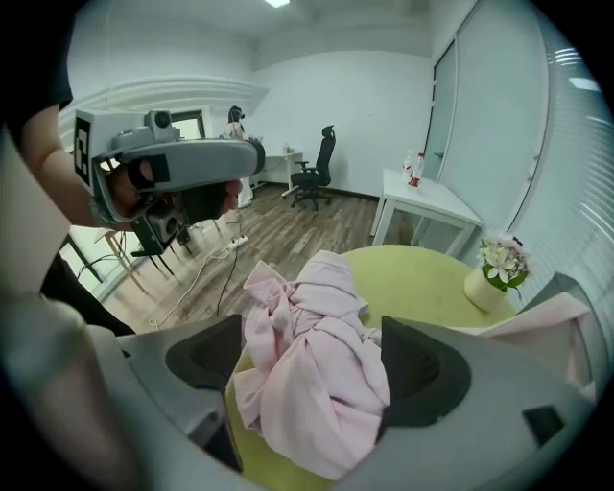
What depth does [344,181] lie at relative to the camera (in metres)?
2.482

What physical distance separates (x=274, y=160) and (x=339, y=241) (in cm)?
220.2

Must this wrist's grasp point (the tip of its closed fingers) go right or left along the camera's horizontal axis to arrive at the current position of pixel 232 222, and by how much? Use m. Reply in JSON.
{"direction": "left", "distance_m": 1.091}

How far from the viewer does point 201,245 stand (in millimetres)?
1637

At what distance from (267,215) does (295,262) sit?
41.64 inches

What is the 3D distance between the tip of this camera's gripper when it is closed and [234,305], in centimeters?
121.4

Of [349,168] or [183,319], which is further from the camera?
[349,168]

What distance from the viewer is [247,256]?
4.916ft

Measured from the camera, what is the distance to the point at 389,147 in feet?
5.957

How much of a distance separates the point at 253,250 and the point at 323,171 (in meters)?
1.524

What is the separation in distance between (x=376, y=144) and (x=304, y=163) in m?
1.189

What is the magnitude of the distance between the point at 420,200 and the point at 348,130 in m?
2.056

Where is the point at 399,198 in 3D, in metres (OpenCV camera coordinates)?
(0.482, -0.244, 0.663)

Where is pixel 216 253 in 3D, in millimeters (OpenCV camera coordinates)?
(-1039, 88, 1522)

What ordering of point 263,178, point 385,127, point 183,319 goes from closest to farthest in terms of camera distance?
1. point 183,319
2. point 385,127
3. point 263,178

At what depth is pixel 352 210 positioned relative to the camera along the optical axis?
2.214 m

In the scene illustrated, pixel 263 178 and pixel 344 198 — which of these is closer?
pixel 344 198

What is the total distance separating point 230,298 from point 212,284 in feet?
0.902

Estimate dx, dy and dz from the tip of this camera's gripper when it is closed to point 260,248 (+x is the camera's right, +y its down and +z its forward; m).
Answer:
(-0.510, -0.021, 1.481)

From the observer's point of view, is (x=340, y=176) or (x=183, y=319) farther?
(x=340, y=176)

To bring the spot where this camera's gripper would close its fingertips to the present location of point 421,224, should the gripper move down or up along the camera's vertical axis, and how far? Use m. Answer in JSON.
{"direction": "up", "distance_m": 0.292}

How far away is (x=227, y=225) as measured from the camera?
76.86 inches

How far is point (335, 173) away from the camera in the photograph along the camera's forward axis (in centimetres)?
245.8

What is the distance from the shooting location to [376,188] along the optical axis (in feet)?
7.581

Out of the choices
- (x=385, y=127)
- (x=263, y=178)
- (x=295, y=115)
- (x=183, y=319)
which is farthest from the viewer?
(x=263, y=178)

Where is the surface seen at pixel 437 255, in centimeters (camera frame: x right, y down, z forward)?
(43.8, 3.2, 38.9)

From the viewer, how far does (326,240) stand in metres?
1.684
